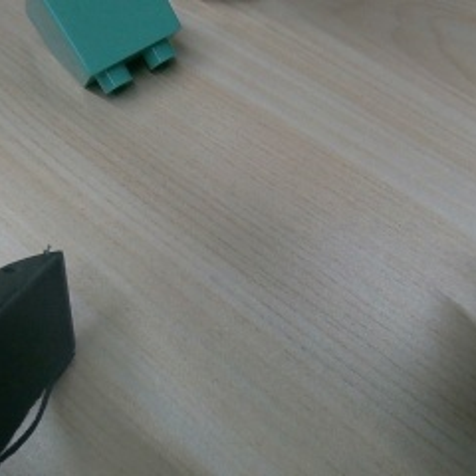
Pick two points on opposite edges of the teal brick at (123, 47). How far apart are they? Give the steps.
True span ~ 3.7 cm
Edges: (50, 47), (173, 47)
Span in the image = 173 - 50 = 123 px
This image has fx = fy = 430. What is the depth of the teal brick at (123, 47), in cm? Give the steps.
Depth = focal length * true span / span in the image = 430 * 3.7 / 123 = 12.9 cm
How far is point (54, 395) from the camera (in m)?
0.092
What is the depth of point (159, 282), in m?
0.104
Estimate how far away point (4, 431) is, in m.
0.063
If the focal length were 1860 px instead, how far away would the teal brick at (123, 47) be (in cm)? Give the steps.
Depth = focal length * true span / span in the image = 1860 * 3.7 / 123 = 56.0 cm
